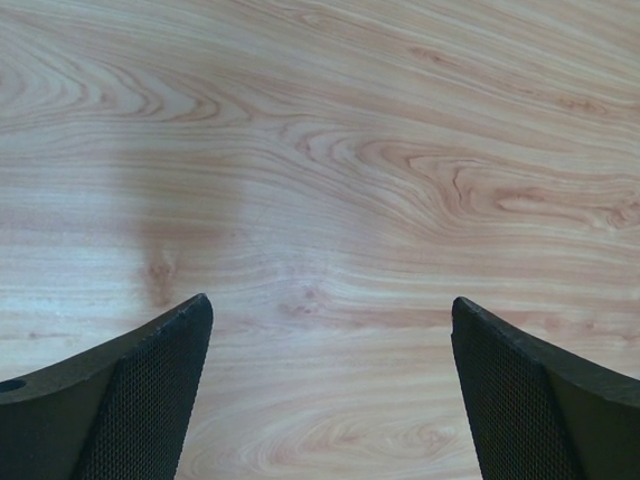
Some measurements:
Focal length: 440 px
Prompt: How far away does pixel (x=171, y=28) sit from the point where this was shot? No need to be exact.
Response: Estimated at 228 mm.

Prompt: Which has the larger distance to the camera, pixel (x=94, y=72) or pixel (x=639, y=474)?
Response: Pixel (x=94, y=72).

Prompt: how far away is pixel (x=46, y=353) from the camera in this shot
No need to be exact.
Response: Estimated at 234 mm.

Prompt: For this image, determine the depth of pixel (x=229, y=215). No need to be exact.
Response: Its depth is about 255 mm.

